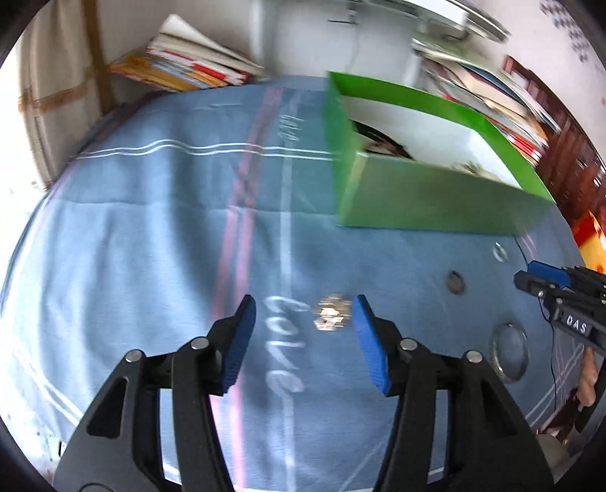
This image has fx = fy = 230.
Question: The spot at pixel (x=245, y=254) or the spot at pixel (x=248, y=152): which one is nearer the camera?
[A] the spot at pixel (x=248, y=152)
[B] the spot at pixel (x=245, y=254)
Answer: B

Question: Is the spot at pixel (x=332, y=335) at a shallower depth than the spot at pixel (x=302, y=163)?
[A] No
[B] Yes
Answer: B

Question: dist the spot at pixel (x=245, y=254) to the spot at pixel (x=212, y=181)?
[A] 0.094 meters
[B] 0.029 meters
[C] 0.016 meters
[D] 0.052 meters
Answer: A

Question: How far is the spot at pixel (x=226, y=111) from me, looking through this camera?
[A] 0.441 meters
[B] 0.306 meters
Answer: B

